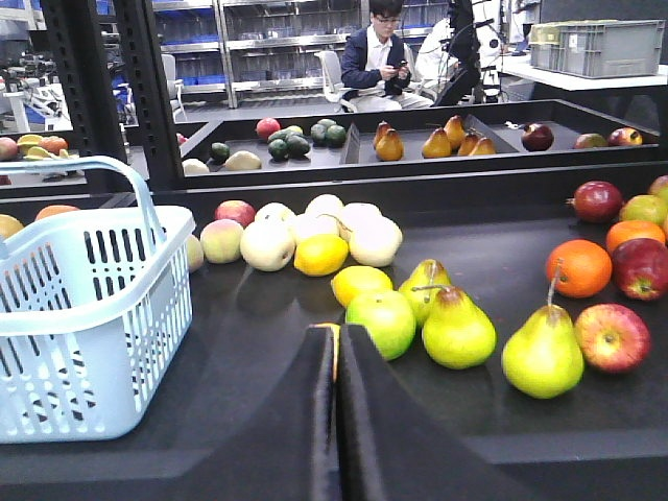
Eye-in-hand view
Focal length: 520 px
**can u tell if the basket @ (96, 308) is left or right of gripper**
It's left for the basket @ (96, 308).

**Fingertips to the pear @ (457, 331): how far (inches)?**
I estimate 17 inches.

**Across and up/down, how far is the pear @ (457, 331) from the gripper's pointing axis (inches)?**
Go 5 inches right and 8 inches down.

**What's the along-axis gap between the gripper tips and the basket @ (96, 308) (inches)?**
11 inches from the fingertips.

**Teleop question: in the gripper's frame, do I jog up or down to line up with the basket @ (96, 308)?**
The gripper should go down.

